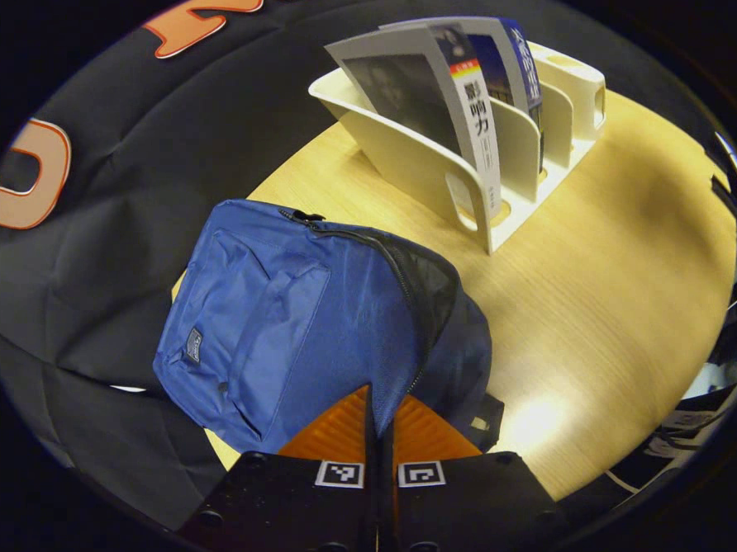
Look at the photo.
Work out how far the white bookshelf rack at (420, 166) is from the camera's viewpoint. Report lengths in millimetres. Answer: Roughly 206 mm.
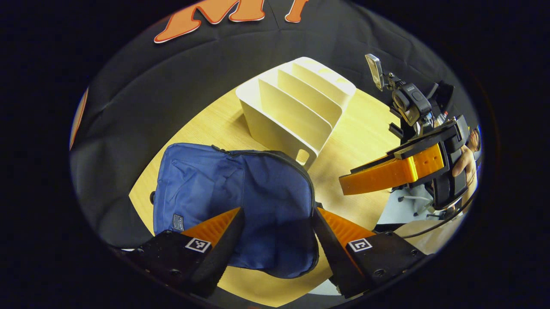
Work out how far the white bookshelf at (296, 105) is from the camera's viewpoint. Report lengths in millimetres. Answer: Roughly 314 mm.
